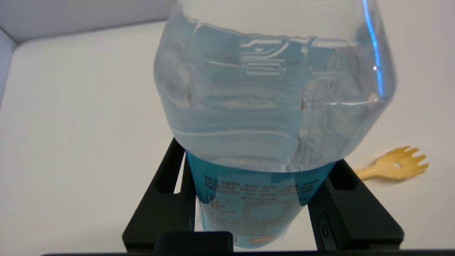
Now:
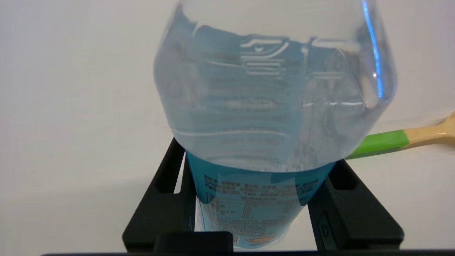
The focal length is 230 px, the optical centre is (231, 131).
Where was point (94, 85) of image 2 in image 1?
[107, 146]
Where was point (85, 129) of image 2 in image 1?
[104, 185]
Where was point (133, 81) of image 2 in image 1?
[137, 141]
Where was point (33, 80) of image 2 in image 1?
[58, 146]
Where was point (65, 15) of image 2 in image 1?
[76, 83]
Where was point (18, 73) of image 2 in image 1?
[45, 140]
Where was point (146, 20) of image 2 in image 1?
[143, 84]
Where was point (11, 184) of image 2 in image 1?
[54, 235]
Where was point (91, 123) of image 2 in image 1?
[108, 180]
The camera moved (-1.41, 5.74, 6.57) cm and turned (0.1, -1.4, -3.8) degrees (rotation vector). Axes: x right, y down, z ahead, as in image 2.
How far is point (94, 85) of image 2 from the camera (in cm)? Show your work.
Same point in image 1: (107, 146)
Lens distortion: small
Without the rotation = (107, 146) rotated by (-0.1, 1.4, 3.8) degrees = (113, 138)
Shift in y = 138 - 85 = 53 px
Pixels from centre = 138 - 131 = 7 px
Depth = (focal length * move down - pixels from centre * move ahead) / shift = (230 * 5.74 - 7 * 6.57) / 53 = (1320.2 - 45.99) / 53 = 1274.21 / 53 = 24.0 cm
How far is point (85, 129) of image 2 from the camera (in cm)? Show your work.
Same point in image 1: (104, 185)
Lens distortion: small
Without the rotation = (104, 185) rotated by (-0.1, 1.4, 3.8) degrees = (108, 176)
Shift in y = 176 - 129 = 47 px
Pixels from centre = 176 - 131 = 45 px
Depth = (focal length * move down - pixels from centre * move ahead) / shift = (230 * 5.74 - 45 * 6.57) / 47 = (1320.2 - 295.65) / 47 = 1024.55 / 47 = 21.8 cm
